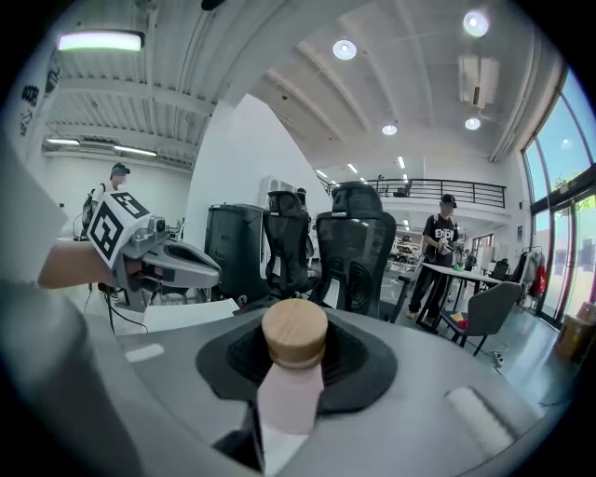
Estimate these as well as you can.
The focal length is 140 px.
> Answer this for the image: the round wooden cap @ (295, 333) closer to the camera than the surface at (250, 247)? Return a boolean.
True
> What distance separates the surface at (334, 160) from the camera? Reply in plain English.
Around 5.6 meters.
> The surface at (250, 247) is how far from the round wooden cap @ (295, 333)? Reply in plain English.
Approximately 1.4 meters.
> Where along the depth axis is the surface at (348, 261), counting from the camera? Reply in plain English.
0.7 meters from the camera.
> Tell me whether the surface at (300, 143) is closer to the camera than the surface at (284, 152). Return a boolean.
False
> how much deeper in the frame is the surface at (378, 173) than the surface at (223, 176)
Reply in plain English.
The surface at (378, 173) is 3.6 meters farther back.
> Measure the surface at (378, 173) to the surface at (300, 143), straight line. Reply in plain English.
roughly 3.6 meters
